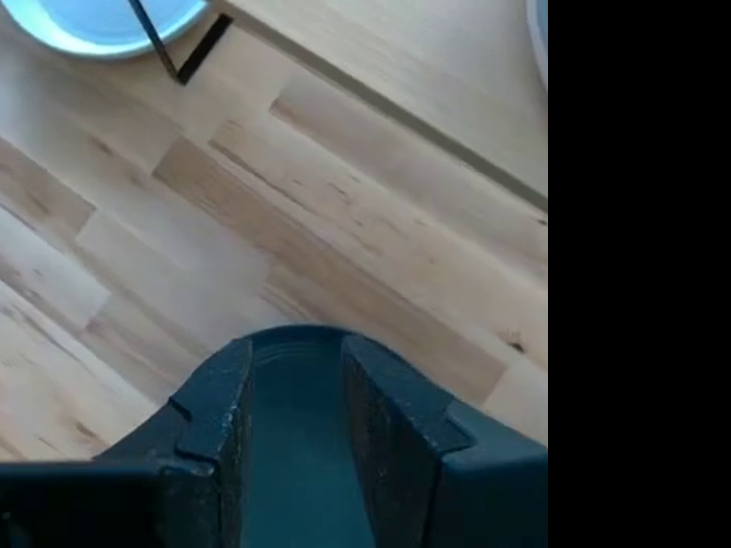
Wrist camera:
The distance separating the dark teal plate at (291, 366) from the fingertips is nine inches.
